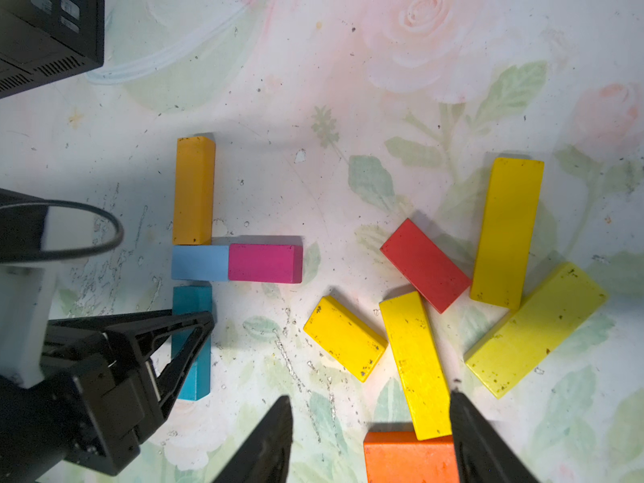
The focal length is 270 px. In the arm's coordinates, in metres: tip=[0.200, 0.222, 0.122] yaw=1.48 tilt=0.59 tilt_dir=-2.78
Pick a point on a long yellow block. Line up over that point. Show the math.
Long yellow block: pixel (531, 333)
Going straight down, the gripper lands at: (402, 335)
Error right in the image ≈ 0.080 m
Error up in the image ≈ 0.007 m
Image right, in the arm's axes = (cos(yaw), sin(yaw)) = (cos(1.48), sin(1.48)) = (0.091, 0.996)
Image up, in the arm's axes = (-sin(yaw), cos(yaw)) = (-0.996, 0.091)
Move = error right × image right + error up × image up = 0.080 × (0.091, 0.996) + 0.007 × (-0.996, 0.091) = (0.000, 0.080) m
New position = tip + move = (0.200, 0.222) + (0.000, 0.080) = (0.200, 0.302) m
Distance to move = √(0.000² + 0.080²) = 0.080 m
Lined up before the move (within 0.02 m)? 0.080 ≥ 0.02, so no
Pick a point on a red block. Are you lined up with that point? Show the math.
Red block: pixel (439, 280)
Going straight down, the gripper lands at: (402, 335)
Error right in the image ≈ 0.025 m
Error up in the image ≈ 0.036 m
Image right, in the arm's axes = (cos(yaw), sin(yaw)) = (cos(1.48), sin(1.48)) = (0.091, 0.996)
Image up, in the arm's axes = (-sin(yaw), cos(yaw)) = (-0.996, 0.091)
Move = error right × image right + error up × image up = 0.025 × (0.091, 0.996) + 0.036 × (-0.996, 0.091) = (-0.034, 0.028) m
New position = tip + move = (0.200, 0.222) + (-0.034, 0.028) = (0.166, 0.250) m
Distance to move = √((-0.034)² + 0.028²) = 0.044 m
Lined up (within 0.02 m)? 0.044 ≥ 0.02, so no
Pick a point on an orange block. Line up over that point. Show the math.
Orange block: pixel (402, 460)
Going straight down, the gripper lands at: (402, 335)
Error right in the image ≈ -0.001 m
Error up in the image ≈ -0.079 m
Image right, in the arm's axes = (cos(yaw), sin(yaw)) = (cos(1.48), sin(1.48)) = (0.091, 0.996)
Image up, in the arm's axes = (-sin(yaw), cos(yaw)) = (-0.996, 0.091)
Move = error right × image right + error up × image up = -0.001 × (0.091, 0.996) + (-0.079) × (-0.996, 0.091) = (0.079, -0.008) m
New position = tip + move = (0.200, 0.222) + (0.079, -0.008) = (0.279, 0.214) m
Distance to move = √(0.079² + (-0.008)²) = 0.079 m
Lined up before the move (within 0.02 m)? 0.079 ≥ 0.02, so no
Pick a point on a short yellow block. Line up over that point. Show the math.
Short yellow block: pixel (356, 346)
Going straight down, the gripper lands at: (402, 335)
Error right in the image ≈ -0.033 m
Error up in the image ≈ -0.010 m
Image right, in the arm's axes = (cos(yaw), sin(yaw)) = (cos(1.48), sin(1.48)) = (0.091, 0.996)
Image up, in the arm's axes = (-sin(yaw), cos(yaw)) = (-0.996, 0.091)
Move = error right × image right + error up × image up = -0.033 × (0.091, 0.996) + (-0.010) × (-0.996, 0.091) = (0.007, -0.034) m
New position = tip + move = (0.200, 0.222) + (0.007, -0.034) = (0.207, 0.188) m
Distance to move = √(0.007² + (-0.034)²) = 0.035 m
Lined up before the move (within 0.02 m)? 0.035 ≥ 0.02, so no
